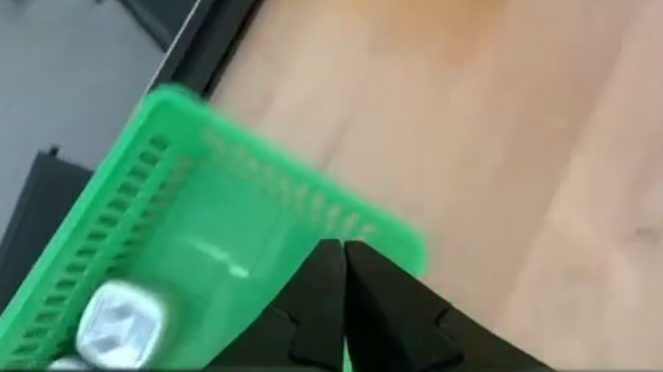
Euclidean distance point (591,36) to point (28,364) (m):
0.264
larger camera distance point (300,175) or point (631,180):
point (631,180)
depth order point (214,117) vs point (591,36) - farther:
point (591,36)
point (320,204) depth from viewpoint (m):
0.193
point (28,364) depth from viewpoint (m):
0.180
